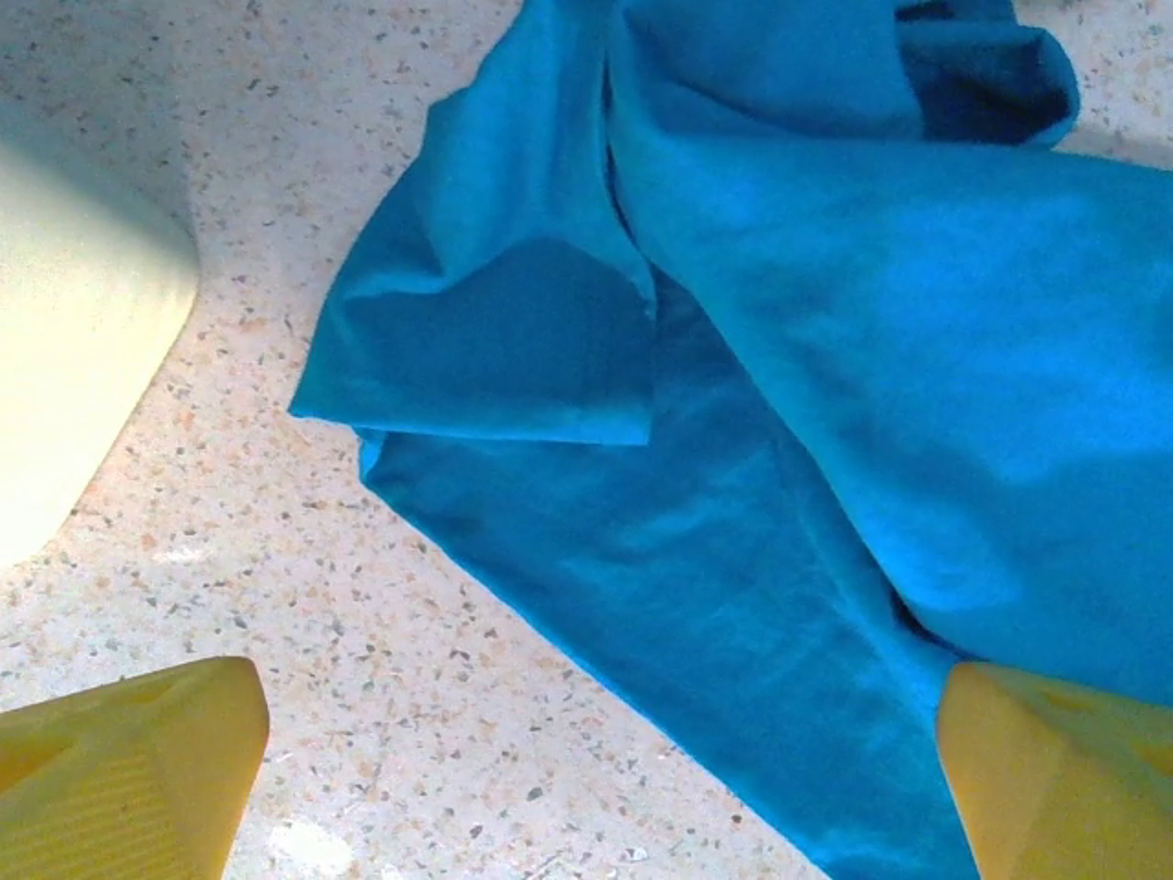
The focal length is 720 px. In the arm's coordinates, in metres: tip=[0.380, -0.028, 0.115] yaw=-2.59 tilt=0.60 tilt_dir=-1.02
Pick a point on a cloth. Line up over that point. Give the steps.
Cloth: pixel (735, 330)
Going straight down, the gripper lands at: (598, 614)
Error right in the picture ≈ 0.034 m
Error up in the picture ≈ 0.070 m
Picture right, in the arm's axes = (cos(yaw), sin(yaw)) = (cos(-2.59), sin(-2.59)) = (-0.852, -0.524)
Picture up, in the arm's axes = (-sin(yaw), cos(yaw)) = (0.524, -0.852)
Move = error right × picture right + error up × picture up = 0.034 × (-0.852, -0.524) + 0.070 × (0.524, -0.852) = (0.008, -0.077) m
Target = tip + move = (0.380, -0.028) + (0.008, -0.077) = (0.388, -0.105) m
Length of the move = √(0.008² + (-0.077)²) = 0.077 m
Already lined up (within 0.02 m)? 0.077 ≥ 0.02, so no
